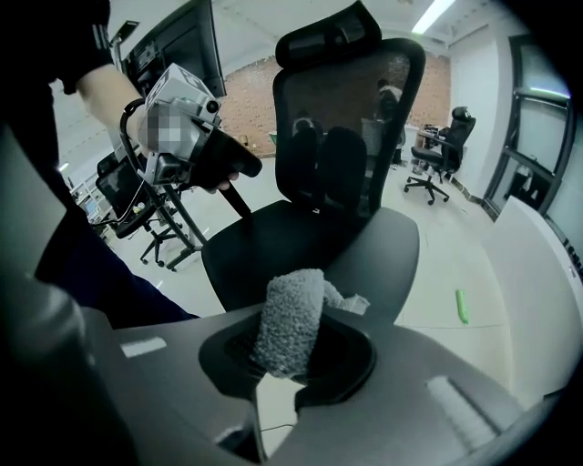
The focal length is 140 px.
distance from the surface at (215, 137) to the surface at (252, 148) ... 410.8 cm
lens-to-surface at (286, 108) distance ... 40.8 cm
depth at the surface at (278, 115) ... 44.5 cm
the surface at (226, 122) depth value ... 300.4 cm
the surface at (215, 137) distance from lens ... 14.9 cm
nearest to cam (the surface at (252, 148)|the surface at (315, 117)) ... the surface at (315, 117)
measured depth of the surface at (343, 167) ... 35.7 cm
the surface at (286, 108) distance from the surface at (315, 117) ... 15.0 cm
